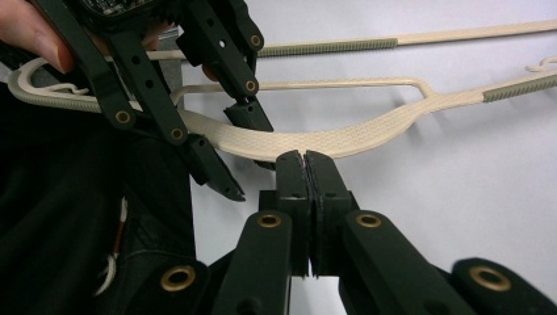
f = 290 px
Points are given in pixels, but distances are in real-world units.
straight-line distance the point at [135, 78] to the point at [95, 221]: 17 cm
the point at [541, 208] distance to camera: 15 cm
the point at [339, 84] depth value: 19 cm
